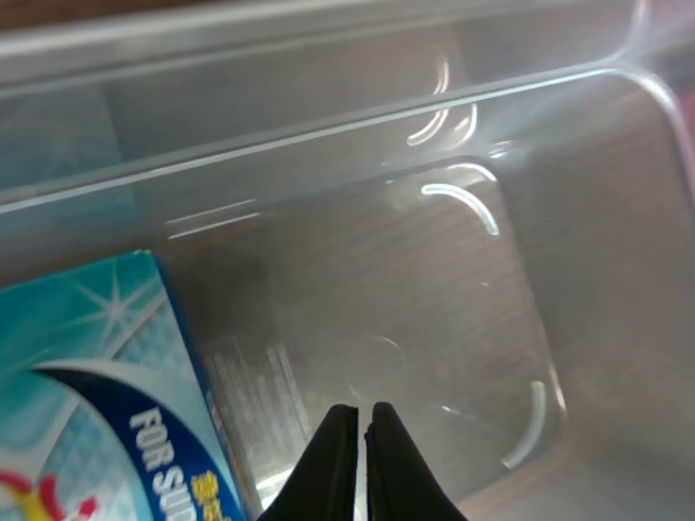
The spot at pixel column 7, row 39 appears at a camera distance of 12 cm.
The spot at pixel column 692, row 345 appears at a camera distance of 19 cm.
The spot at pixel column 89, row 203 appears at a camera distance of 13 cm.
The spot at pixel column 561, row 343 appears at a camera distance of 17 cm.
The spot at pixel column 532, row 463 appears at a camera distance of 16 cm.
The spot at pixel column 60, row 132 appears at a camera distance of 13 cm.
